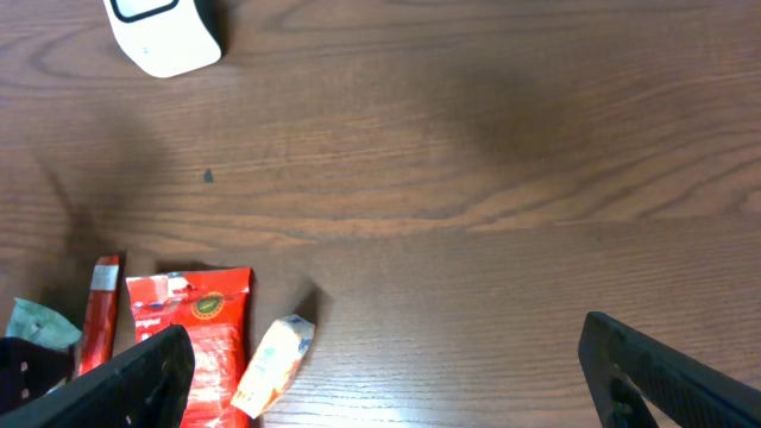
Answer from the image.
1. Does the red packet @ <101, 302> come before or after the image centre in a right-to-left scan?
after
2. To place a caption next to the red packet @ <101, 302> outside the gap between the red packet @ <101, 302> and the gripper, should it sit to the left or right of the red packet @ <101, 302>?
left
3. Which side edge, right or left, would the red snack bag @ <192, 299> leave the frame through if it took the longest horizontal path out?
right
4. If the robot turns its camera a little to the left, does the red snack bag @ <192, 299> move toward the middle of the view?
yes
